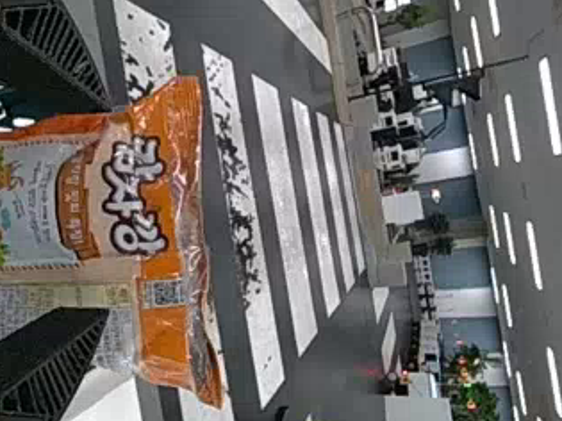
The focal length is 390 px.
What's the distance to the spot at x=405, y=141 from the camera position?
916 centimeters
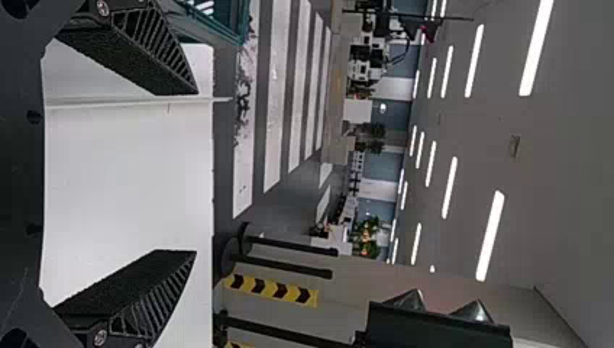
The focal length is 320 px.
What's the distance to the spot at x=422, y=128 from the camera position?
1068 centimeters
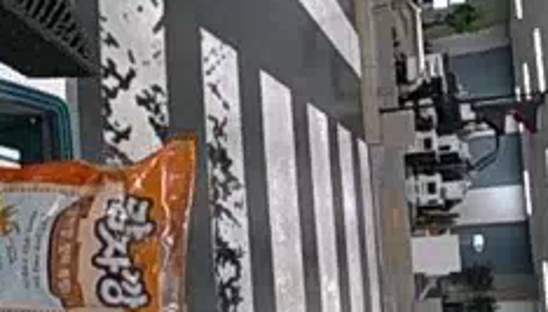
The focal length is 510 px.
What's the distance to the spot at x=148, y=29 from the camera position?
210 centimeters
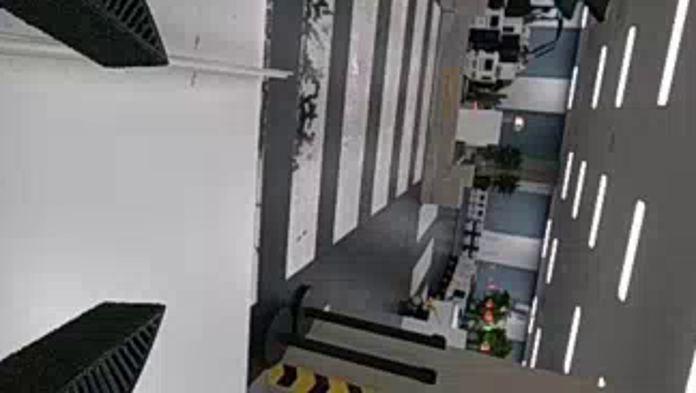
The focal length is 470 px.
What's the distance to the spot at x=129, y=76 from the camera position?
39 centimeters
